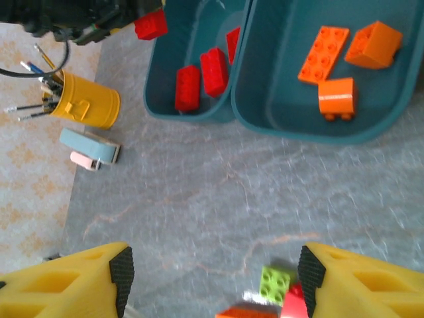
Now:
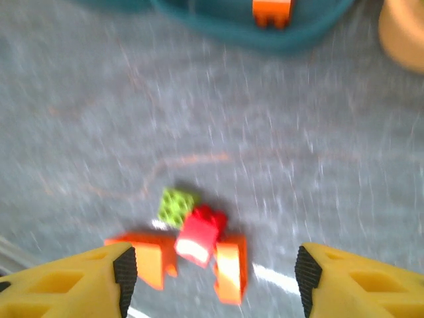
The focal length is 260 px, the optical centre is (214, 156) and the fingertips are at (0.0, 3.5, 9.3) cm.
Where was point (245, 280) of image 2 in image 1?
out of view
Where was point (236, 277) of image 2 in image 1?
out of view
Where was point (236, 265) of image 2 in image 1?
out of view
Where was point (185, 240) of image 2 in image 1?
[286, 316]
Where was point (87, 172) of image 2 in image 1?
[195, 251]
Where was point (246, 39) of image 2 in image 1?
[318, 142]
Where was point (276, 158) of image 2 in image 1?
[366, 236]
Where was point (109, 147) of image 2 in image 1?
[212, 229]
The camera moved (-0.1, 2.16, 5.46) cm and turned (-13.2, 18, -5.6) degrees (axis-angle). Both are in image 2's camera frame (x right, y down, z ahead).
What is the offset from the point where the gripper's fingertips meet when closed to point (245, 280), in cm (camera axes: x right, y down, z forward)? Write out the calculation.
Same point in image 1: out of view, so can't triangulate
Estimated depth: about 23.3 cm
Right of the camera = (x - centre x) * depth / focal length = (245 - 214) * 23.3 / 260 = 2.8 cm
Down from the camera = (y - centre y) * depth / focal length = (280 - 156) * 23.3 / 260 = 11.1 cm
Offset = (right, down, depth) - fingertips = (2.8, 11.1, 23.3) - (0.0, 3.5, 9.3) = (2.8, 7.6, 14.0) cm
Between the fingers? no
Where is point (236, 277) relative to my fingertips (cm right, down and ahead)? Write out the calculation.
Same point in image 1: out of view, so can't triangulate
Estimated depth: about 21.4 cm
Right of the camera = (x - centre x) * depth / focal length = (236 - 214) * 21.4 / 260 = 1.8 cm
Down from the camera = (y - centre y) * depth / focal length = (277 - 156) * 21.4 / 260 = 10.0 cm
Offset = (right, down, depth) - fingertips = (1.8, 10.0, 21.4) - (0.0, 3.5, 9.3) = (1.8, 6.5, 12.1) cm
Between the fingers? no
